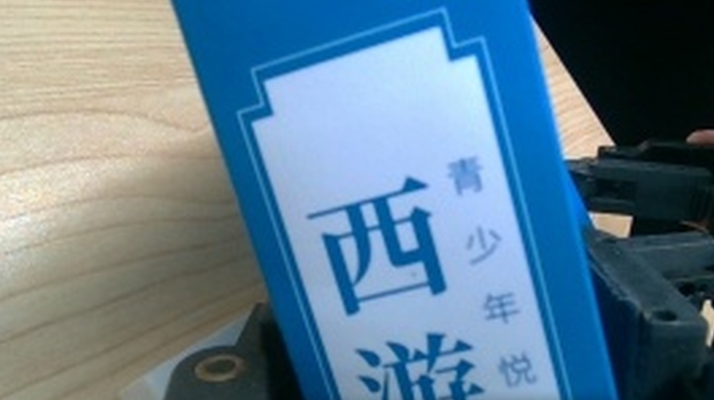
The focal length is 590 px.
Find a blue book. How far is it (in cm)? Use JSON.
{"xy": [355, 14], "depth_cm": 5.6}
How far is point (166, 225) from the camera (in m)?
0.154
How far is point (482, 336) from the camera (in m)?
0.064
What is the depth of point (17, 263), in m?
0.125
